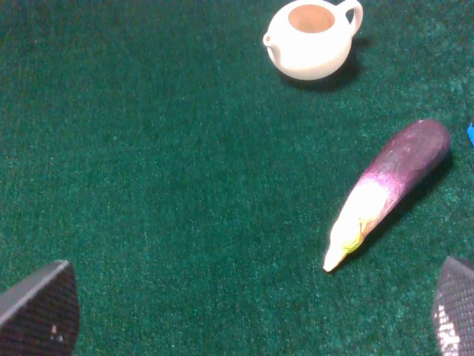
Input: Turn this picture upside down. Is the cream teapot then on the right or left of the eggplant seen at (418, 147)?
Output: right
Input: If a robot used the cream teapot's position as its estimate of where the eggplant is, which way would that estimate be off in the image, left or right?
Output: left
Input: After a quarter turn clockwise of the image, which of the eggplant or the cream teapot lies closer to the right edge?
Output: the cream teapot
